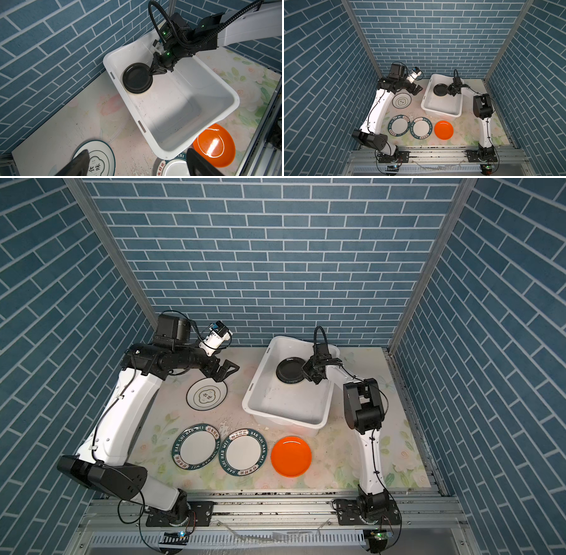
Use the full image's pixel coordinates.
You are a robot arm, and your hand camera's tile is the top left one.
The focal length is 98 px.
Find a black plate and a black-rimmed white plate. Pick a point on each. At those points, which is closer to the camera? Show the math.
Black plate: at (136, 78), depth ≈ 50.3 cm
Black-rimmed white plate: at (98, 160), depth ≈ 39.6 cm
Compare the depths: 39.6 < 50.3
Closer: black-rimmed white plate
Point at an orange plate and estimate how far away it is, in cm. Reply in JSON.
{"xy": [213, 143], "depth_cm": 39.0}
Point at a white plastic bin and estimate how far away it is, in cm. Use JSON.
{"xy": [167, 152], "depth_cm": 26.6}
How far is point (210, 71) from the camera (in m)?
0.349
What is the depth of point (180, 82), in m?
0.491
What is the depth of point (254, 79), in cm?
48.8
